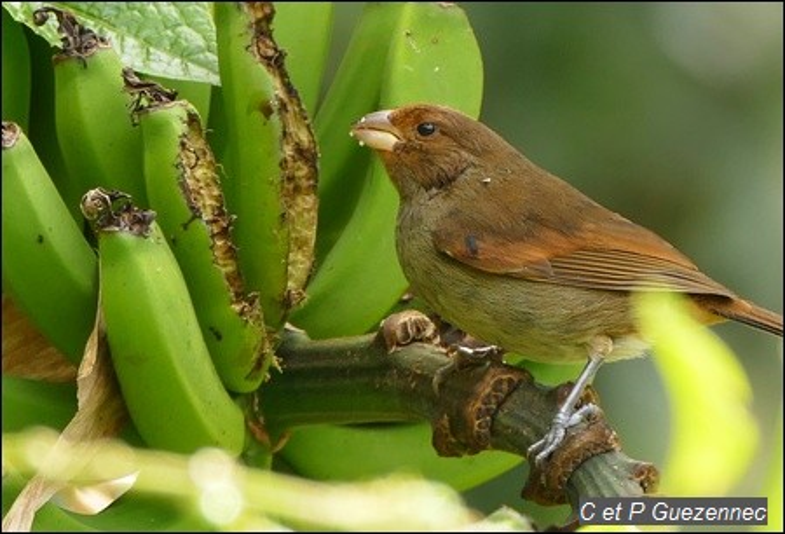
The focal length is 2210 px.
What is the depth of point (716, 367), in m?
0.488
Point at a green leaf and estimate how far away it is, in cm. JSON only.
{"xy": [700, 400], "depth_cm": 48.6}
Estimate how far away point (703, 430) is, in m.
0.487
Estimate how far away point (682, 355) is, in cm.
49.1
